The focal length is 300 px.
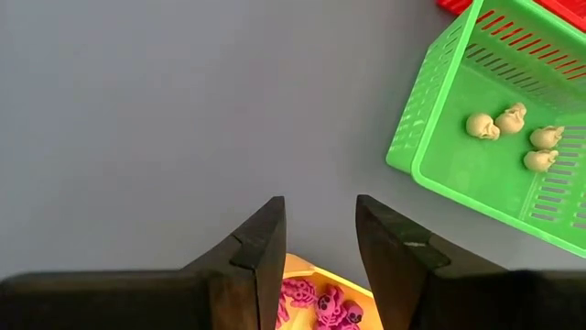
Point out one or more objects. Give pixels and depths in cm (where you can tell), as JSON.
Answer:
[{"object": "yellow tray", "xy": [300, 317]}, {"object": "green basket", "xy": [495, 119], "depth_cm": 21.4}]

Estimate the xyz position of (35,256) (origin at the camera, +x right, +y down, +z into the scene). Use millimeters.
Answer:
(-143, 50, 165)

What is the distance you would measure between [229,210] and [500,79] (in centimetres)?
21.0

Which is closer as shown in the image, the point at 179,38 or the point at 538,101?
the point at 179,38

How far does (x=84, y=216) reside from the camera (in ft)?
0.56

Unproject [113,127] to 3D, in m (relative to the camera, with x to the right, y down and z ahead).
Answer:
(-0.101, -0.022, 0.170)

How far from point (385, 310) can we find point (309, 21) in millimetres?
171

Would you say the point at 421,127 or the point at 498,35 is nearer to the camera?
the point at 421,127

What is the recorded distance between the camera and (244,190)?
0.611 feet

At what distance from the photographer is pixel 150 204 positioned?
0.18 meters

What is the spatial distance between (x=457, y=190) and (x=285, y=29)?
6.40 inches

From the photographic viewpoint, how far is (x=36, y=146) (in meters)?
0.16

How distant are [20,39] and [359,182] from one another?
0.694 feet

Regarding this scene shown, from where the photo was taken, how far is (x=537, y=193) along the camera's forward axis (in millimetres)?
222

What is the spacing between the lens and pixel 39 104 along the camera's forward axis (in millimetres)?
163

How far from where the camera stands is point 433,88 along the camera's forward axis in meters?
0.16

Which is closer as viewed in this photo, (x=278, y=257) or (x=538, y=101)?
(x=278, y=257)

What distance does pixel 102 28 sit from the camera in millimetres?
167
